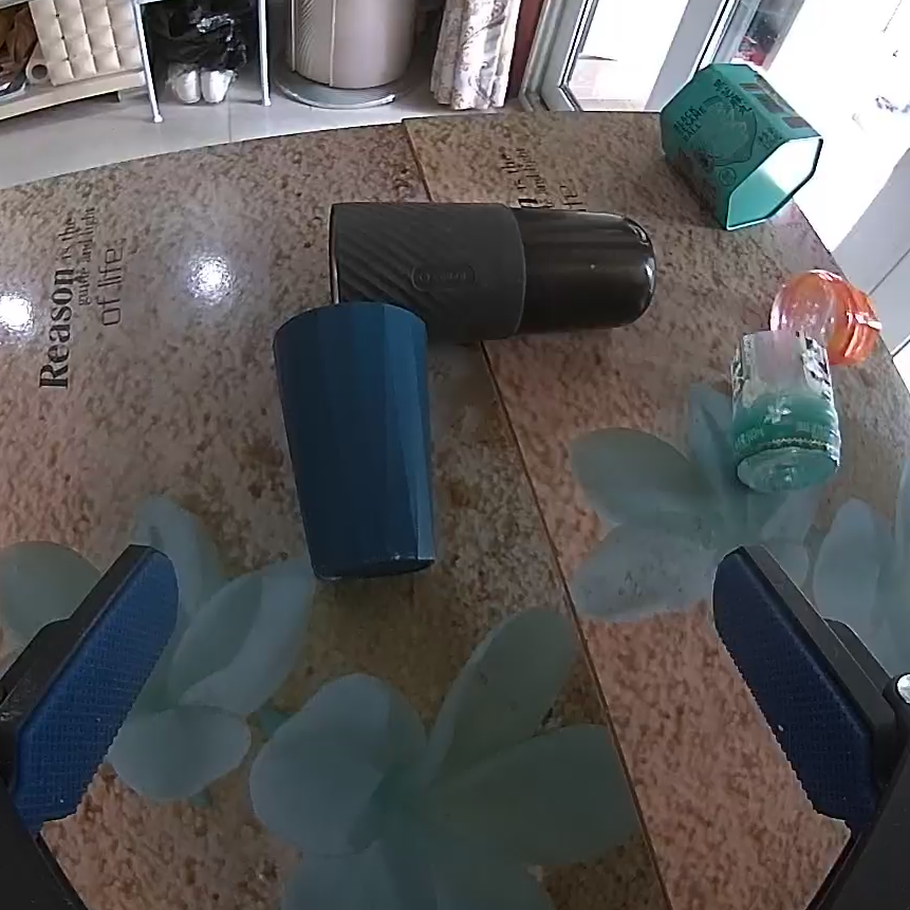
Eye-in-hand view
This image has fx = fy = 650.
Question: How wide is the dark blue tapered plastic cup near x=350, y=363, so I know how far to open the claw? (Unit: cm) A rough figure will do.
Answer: Best guess: 6 cm.

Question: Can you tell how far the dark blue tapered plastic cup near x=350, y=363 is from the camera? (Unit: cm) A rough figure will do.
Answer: Depth: 28 cm.

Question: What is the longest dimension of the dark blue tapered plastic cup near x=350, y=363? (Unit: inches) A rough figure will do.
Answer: That's around 5 in.

